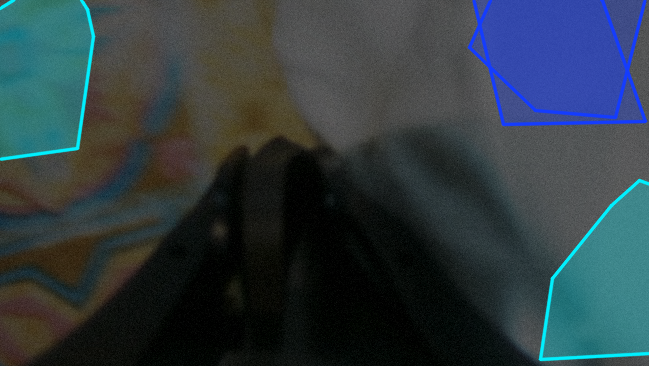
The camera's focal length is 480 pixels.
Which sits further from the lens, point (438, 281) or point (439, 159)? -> point (439, 159)
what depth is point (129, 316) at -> about 0.065 meters
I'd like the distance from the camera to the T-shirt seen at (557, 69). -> about 0.105 meters
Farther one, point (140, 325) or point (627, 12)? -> point (627, 12)
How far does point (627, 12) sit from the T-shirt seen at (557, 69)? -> about 0.021 meters
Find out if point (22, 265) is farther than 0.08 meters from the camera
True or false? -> true
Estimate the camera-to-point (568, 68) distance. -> about 0.105 meters
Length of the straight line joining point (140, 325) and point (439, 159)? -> about 0.070 meters
